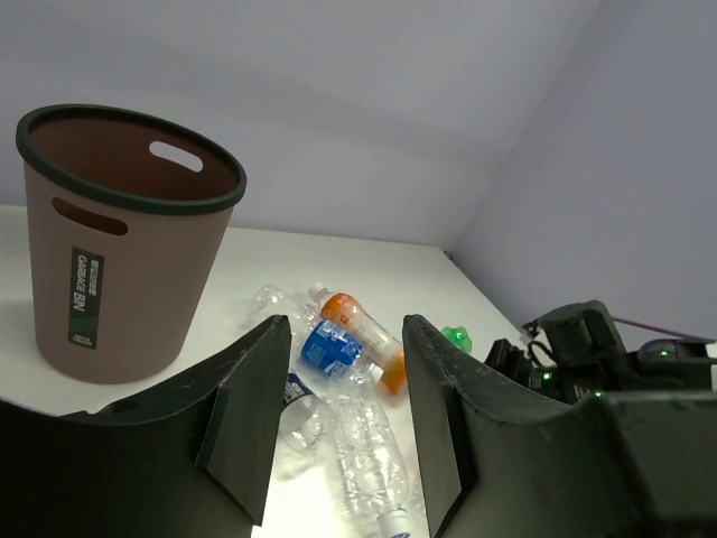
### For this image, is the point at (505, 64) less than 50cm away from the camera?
no

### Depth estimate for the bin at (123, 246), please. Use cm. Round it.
36

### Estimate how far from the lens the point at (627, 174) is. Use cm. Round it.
85

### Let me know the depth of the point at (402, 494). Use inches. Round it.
20

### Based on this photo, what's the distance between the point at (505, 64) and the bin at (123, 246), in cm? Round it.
84

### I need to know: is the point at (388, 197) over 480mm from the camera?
yes

